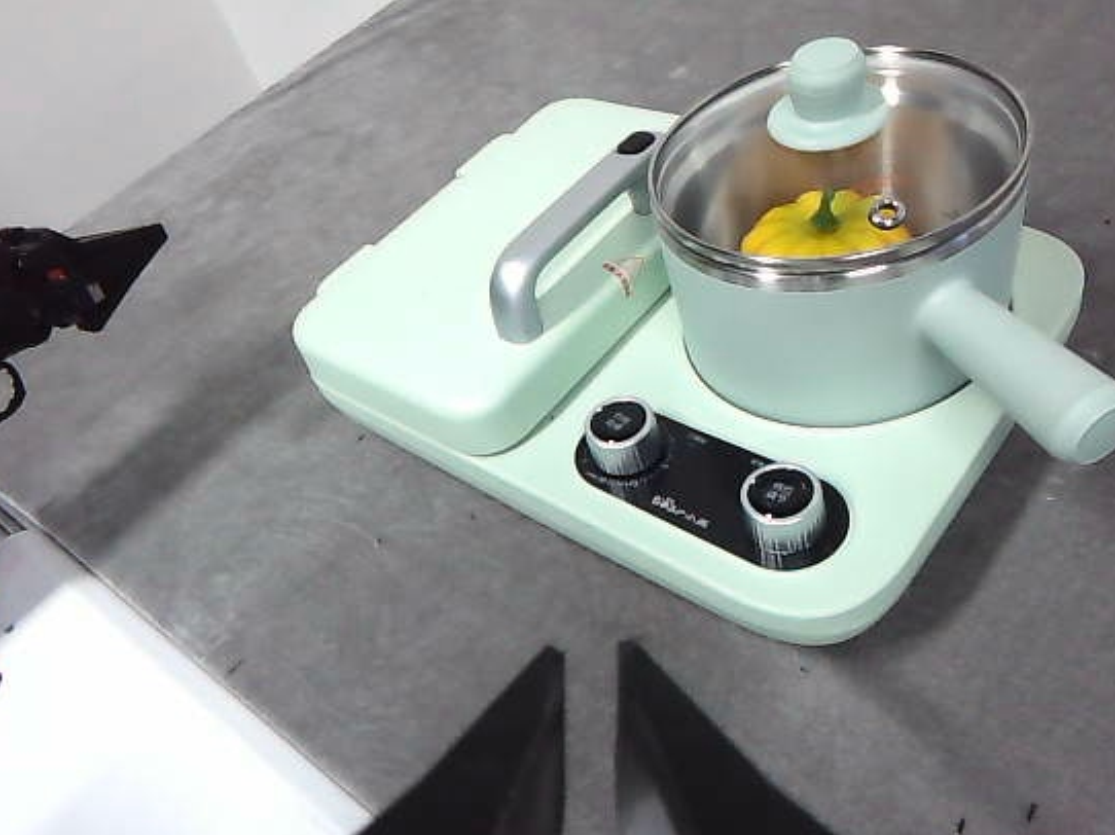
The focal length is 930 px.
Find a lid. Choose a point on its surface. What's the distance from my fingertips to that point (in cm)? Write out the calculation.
Where the fingertips would meet: at (593, 676), depth ≈ 12.3 cm
Lid: at (932, 157), depth ≈ 40.1 cm
Ahead = object depth - fingertip depth = 40.1 - 12.3 = 27.8 cm
Right of the fingertips ≈ 14.8 cm
Down from the fingertips ≈ -15.8 cm
Straight-line distance = √(ahead² + right² + down²) = √(27.8² + 14.8² + (-15.8)²) = 35.2 cm
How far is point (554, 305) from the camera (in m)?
0.453
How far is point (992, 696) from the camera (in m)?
0.375
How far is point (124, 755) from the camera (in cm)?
45.9
